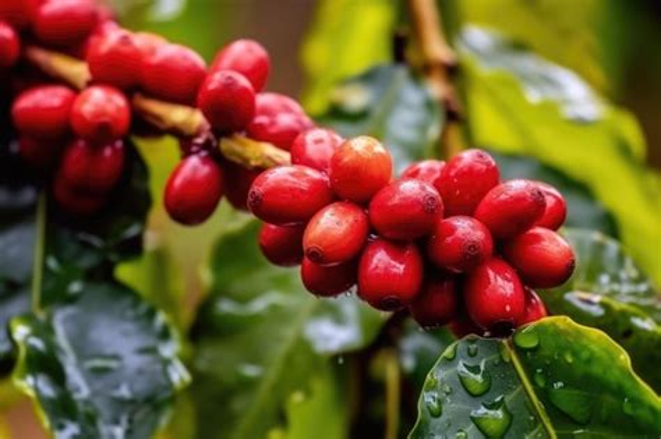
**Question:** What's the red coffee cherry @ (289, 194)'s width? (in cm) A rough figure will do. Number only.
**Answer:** 1

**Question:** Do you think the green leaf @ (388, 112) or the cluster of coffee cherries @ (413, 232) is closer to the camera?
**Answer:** cluster of coffee cherries

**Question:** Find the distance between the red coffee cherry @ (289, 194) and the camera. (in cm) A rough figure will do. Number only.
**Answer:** 30

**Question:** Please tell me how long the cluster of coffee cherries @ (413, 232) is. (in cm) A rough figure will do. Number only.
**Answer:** 6

